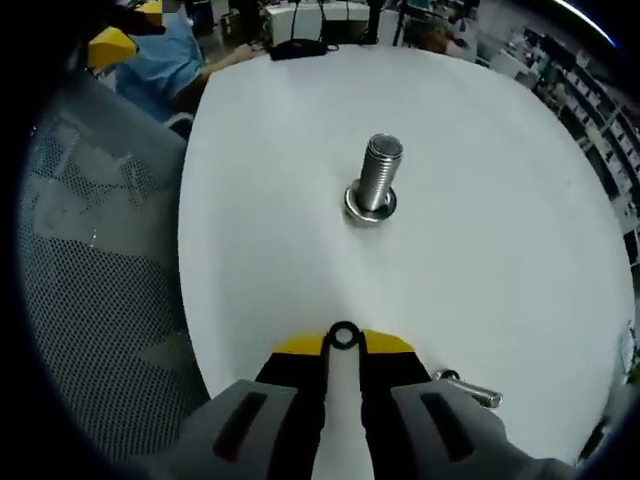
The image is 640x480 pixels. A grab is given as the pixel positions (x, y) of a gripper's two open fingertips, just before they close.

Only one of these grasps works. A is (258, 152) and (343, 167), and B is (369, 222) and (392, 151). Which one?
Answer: B

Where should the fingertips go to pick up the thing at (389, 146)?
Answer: [[349, 172], [400, 178]]

